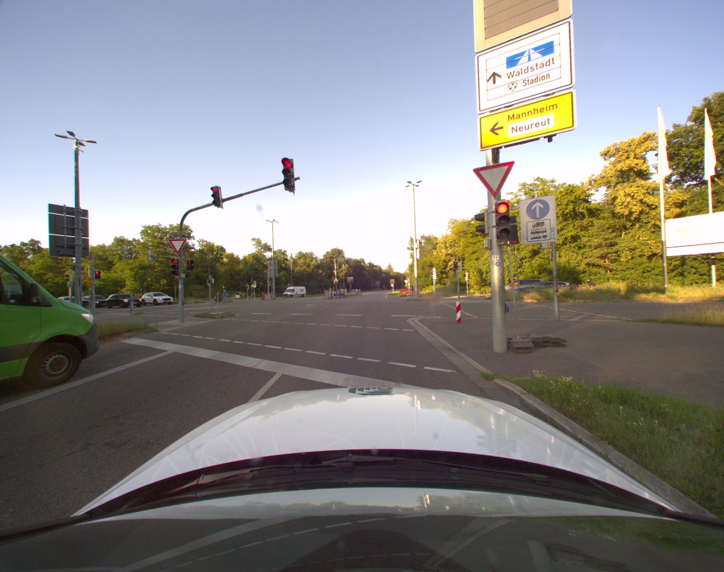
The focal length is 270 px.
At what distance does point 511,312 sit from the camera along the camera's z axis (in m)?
12.8

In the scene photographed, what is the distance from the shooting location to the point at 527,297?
705 inches

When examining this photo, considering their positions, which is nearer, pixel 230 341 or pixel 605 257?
pixel 230 341

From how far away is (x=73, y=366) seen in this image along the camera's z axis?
467 cm

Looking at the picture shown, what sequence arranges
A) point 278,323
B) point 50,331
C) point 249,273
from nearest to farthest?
point 50,331
point 278,323
point 249,273

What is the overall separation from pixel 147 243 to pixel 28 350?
75.3 m

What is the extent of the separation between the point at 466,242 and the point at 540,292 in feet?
114

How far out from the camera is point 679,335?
6.45 metres

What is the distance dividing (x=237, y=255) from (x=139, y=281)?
21.9 m

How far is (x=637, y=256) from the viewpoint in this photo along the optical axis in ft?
111

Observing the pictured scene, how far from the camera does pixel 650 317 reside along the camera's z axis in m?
9.08

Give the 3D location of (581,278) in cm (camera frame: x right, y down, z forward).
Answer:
(2730, -68, 3451)

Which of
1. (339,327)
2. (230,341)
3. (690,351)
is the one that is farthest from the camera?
(339,327)

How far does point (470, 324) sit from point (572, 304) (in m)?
8.80

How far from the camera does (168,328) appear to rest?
36.6 ft

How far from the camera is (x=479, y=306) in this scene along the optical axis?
16098 millimetres

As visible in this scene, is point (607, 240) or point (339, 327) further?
point (607, 240)

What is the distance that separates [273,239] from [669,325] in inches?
1994

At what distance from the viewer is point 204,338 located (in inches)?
333

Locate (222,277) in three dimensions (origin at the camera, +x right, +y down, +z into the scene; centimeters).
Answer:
(-3660, -174, 6869)

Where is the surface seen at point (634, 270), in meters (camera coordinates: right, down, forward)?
(31.84, -1.63, 32.22)

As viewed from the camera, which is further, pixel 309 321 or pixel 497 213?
pixel 309 321

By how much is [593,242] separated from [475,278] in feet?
51.5
